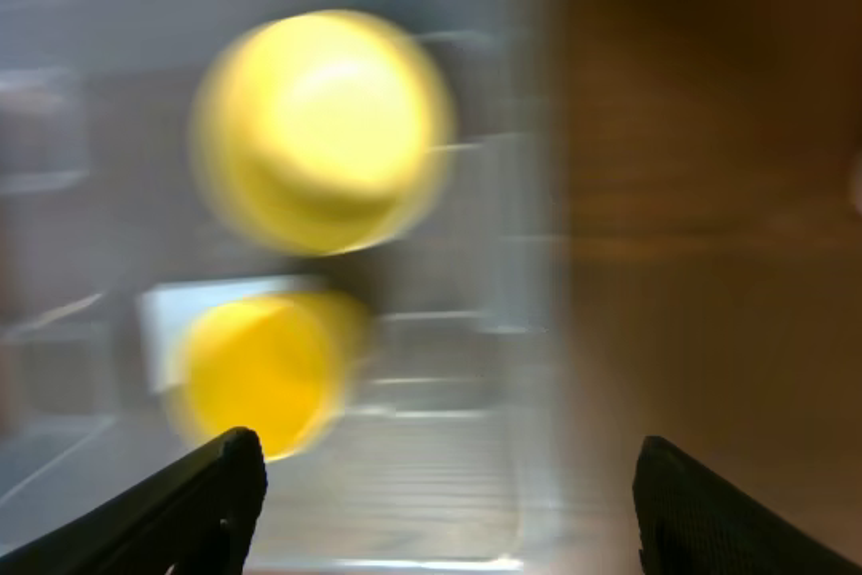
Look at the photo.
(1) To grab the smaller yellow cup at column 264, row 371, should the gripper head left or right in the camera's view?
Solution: left
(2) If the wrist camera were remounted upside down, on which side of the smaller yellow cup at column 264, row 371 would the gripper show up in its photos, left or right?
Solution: left
